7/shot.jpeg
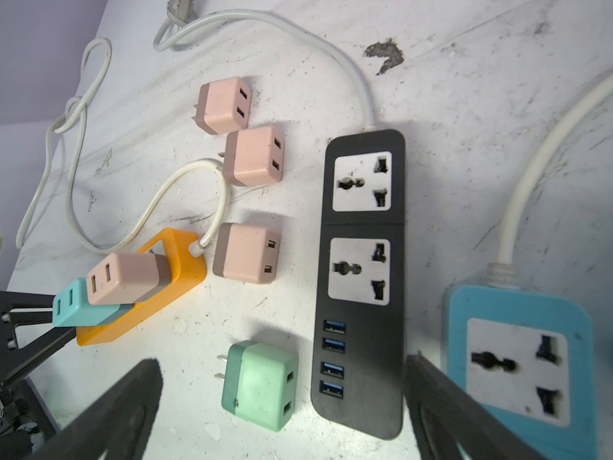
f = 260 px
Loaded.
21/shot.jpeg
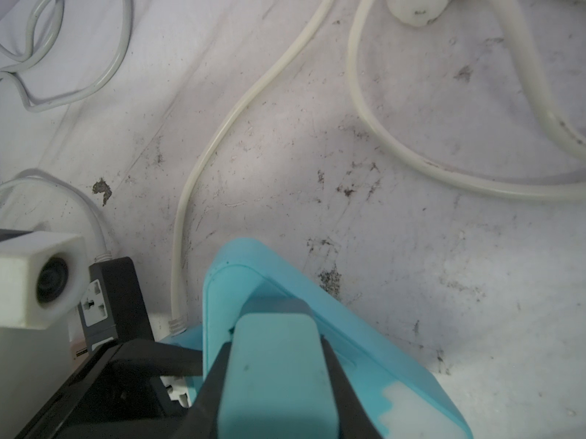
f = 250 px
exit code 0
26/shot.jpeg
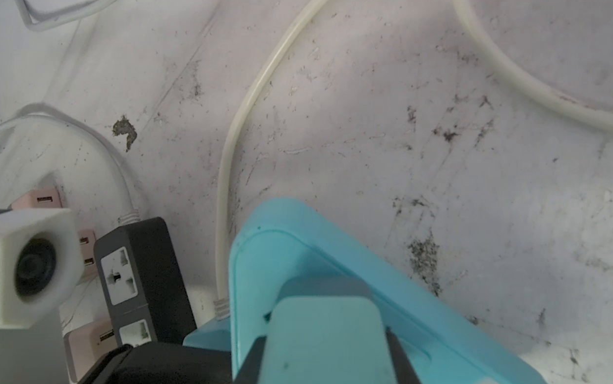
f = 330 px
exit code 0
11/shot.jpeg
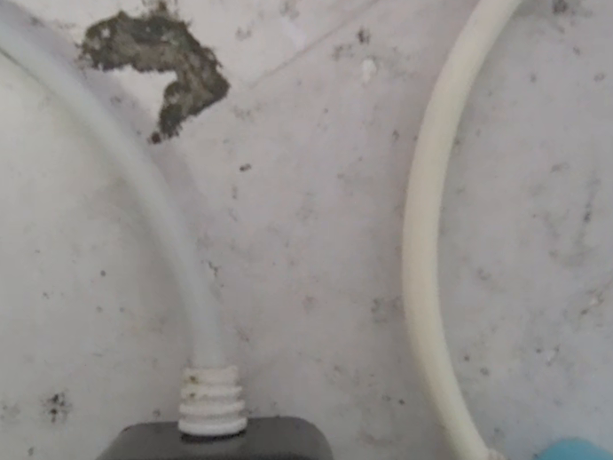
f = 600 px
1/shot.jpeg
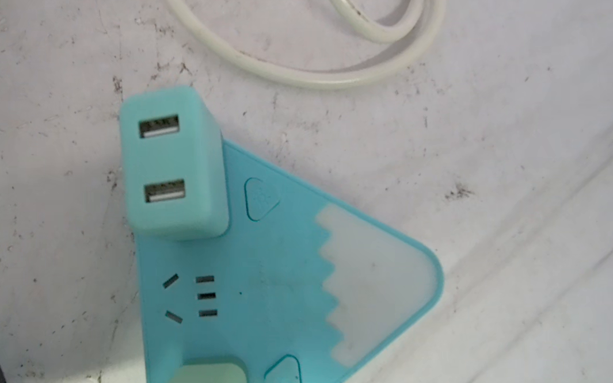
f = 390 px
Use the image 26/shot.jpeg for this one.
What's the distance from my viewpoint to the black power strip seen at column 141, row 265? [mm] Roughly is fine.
246 mm
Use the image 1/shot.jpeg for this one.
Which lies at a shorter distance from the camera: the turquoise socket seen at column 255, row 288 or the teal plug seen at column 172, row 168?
the teal plug
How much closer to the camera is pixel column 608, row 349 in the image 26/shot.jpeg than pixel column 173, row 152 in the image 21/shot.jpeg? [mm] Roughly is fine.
77 mm
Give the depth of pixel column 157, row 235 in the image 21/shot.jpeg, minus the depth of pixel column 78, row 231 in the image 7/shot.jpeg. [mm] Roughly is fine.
-106 mm
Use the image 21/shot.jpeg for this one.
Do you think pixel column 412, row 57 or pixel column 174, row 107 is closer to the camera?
pixel column 412, row 57
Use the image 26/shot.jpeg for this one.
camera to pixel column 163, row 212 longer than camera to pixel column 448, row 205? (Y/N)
Y
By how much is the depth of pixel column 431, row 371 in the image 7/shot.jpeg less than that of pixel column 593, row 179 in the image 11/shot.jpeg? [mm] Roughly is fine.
51 mm
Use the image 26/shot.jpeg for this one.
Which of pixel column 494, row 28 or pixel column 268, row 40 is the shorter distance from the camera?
pixel column 494, row 28
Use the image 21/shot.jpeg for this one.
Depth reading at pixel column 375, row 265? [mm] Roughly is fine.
164 mm
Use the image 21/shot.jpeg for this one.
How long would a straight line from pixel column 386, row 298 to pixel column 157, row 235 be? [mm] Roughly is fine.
201 mm
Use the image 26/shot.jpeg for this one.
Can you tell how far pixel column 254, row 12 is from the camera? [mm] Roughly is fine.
208 mm
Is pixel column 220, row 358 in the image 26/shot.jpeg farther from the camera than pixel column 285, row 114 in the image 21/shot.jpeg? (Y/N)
N
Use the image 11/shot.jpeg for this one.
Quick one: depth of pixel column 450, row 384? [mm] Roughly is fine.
120 mm
